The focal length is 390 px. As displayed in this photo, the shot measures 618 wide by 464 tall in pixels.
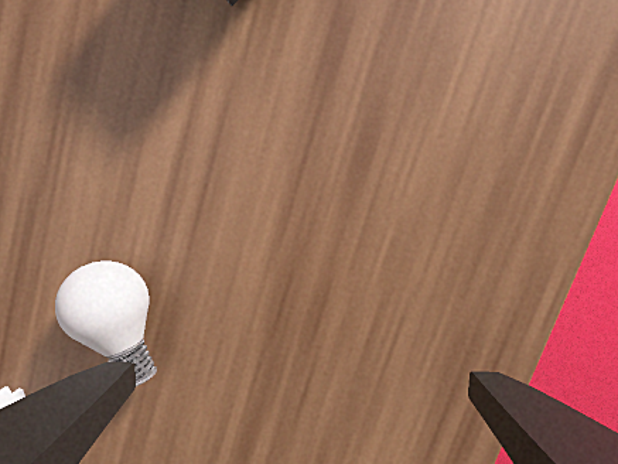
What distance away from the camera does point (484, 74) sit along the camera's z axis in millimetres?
141

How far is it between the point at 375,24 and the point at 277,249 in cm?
8.9

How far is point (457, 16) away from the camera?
0.454ft

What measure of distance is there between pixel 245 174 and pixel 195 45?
0.049 meters

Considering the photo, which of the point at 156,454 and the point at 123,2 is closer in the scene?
the point at 123,2

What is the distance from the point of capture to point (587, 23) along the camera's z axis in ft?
0.451

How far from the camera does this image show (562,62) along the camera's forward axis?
13.9cm

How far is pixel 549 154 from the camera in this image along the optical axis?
0.472ft

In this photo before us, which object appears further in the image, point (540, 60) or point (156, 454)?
point (156, 454)

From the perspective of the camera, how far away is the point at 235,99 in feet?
0.474

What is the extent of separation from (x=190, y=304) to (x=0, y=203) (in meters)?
0.084

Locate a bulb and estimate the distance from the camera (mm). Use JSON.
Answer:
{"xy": [108, 313], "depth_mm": 128}

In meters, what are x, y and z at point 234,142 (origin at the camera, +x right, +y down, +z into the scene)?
(-0.028, -0.034, 0.147)

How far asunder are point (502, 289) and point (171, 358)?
13.5cm

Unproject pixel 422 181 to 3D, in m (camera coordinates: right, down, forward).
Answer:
(0.042, -0.019, 0.147)

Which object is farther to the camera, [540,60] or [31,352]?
[31,352]

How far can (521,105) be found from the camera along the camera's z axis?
0.465 feet

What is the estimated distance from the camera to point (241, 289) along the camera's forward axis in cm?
15.5
